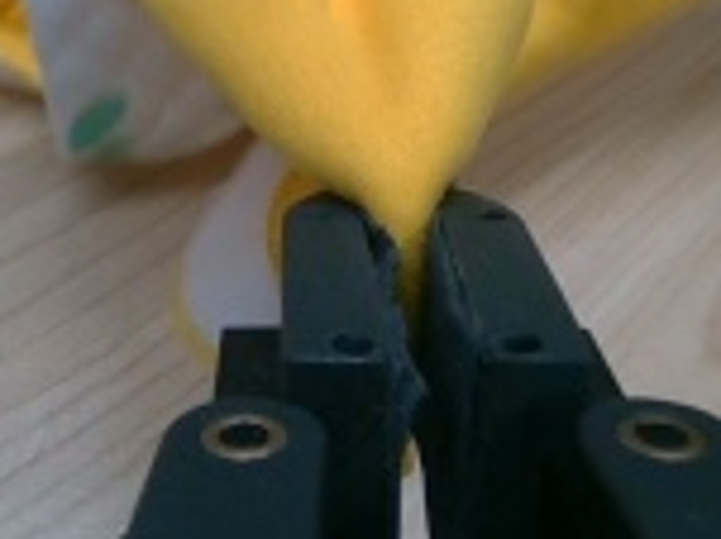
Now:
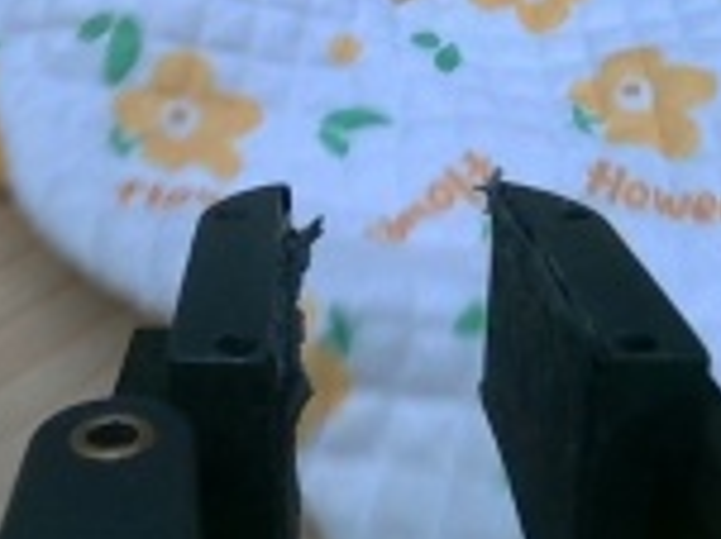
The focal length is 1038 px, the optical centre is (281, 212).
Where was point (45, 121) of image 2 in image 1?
out of view
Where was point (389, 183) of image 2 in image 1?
hidden
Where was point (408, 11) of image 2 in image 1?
out of view
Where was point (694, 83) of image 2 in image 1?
out of view
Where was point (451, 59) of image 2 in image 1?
out of view
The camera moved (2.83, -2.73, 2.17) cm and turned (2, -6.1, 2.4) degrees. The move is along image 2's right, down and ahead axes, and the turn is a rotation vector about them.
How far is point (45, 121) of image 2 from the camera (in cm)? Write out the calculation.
In image 1: out of view, so can't triangulate
Depth by eye ≈ 19.4 cm
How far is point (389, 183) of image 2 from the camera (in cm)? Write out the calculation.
In image 1: hidden, so can't triangulate
Depth by eye ≈ 19.7 cm
